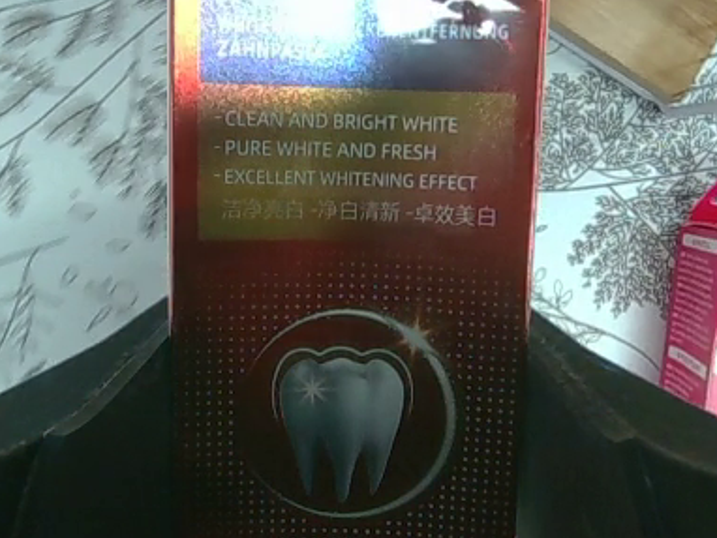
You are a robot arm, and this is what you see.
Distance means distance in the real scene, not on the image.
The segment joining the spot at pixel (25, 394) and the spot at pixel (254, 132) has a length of 4.5 centimetres.
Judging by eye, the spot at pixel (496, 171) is 10.6 centimetres from the camera.
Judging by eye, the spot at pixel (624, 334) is 24.7 centimetres from the camera.
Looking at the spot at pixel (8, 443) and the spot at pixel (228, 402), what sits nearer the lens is the spot at pixel (8, 443).
